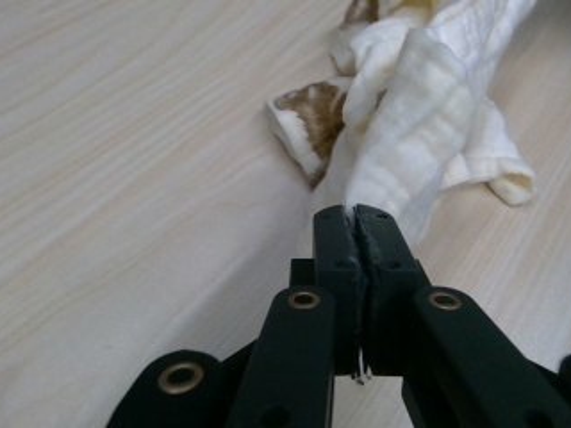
<question>Is the point at (170,191) further back in the scene than the cloth @ (423,134)? (yes/no)</question>
<answer>yes</answer>
<question>Depth to the point at (88,261), please. In inches, please. A rough figure will do. Number only.</question>
<answer>6</answer>
<question>Which one is more in the foreground, the point at (141,136) or the point at (414,90)?</question>
<answer>point at (414,90)</answer>
<question>What is the distance between the point at (254,59) and the cloth @ (423,134), measured point to point (inches)? A rough figure will do. Number only.</question>
<answer>5</answer>
<question>Quick one: the point at (254,59) nearer the lens than the point at (532,157)? (yes/no)</question>
<answer>no</answer>
<question>need distance the point at (170,191) to the point at (414,90)
In inches, please. A rough figure will do. Number only.</question>
<answer>4</answer>
<question>Estimate, in the real 3D scene, the distance from the point at (480,334) to the point at (141,136). In inches, please. A rough figure will do. Number only.</question>
<answer>7</answer>
